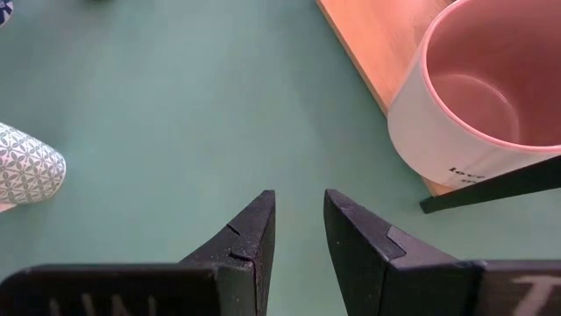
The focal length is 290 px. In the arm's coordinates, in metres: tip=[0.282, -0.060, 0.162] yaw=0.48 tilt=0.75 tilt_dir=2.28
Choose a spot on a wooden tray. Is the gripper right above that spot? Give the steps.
Wooden tray: at (379, 26)
Where the gripper would land: (329, 241)
Error right in the picture: about 0.063 m
Error up in the picture: about 0.192 m
Picture right, in the arm's axes = (cos(yaw), sin(yaw)) = (cos(0.48), sin(0.48)) = (0.887, 0.462)
Picture up, in the arm's axes = (-sin(yaw), cos(yaw)) = (-0.462, 0.887)
Move = error right * picture right + error up * picture up = 0.063 * (0.887, 0.462) + 0.192 * (-0.462, 0.887) = (-0.033, 0.199) m
Target = tip + move = (0.282, -0.060) + (-0.033, 0.199) = (0.249, 0.139) m
Length of the move = sqrt((-0.033)^2 + 0.199^2) = 0.202 m
Lined up (within 0.02 m)? 0.202 >= 0.02, so no
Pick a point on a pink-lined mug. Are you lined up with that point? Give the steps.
Pink-lined mug: at (474, 115)
Where the gripper would land: (329, 241)
Error right in the picture: about 0.118 m
Error up in the picture: about 0.084 m
Picture right, in the arm's axes = (cos(yaw), sin(yaw)) = (cos(0.48), sin(0.48)) = (0.887, 0.462)
Picture up, in the arm's axes = (-sin(yaw), cos(yaw)) = (-0.462, 0.887)
Move = error right * picture right + error up * picture up = 0.118 * (0.887, 0.462) + 0.084 * (-0.462, 0.887) = (0.066, 0.129) m
Target = tip + move = (0.282, -0.060) + (0.066, 0.129) = (0.348, 0.069) m
Length of the move = sqrt(0.066^2 + 0.129^2) = 0.145 m
Lined up (within 0.02 m)? 0.145 >= 0.02, so no
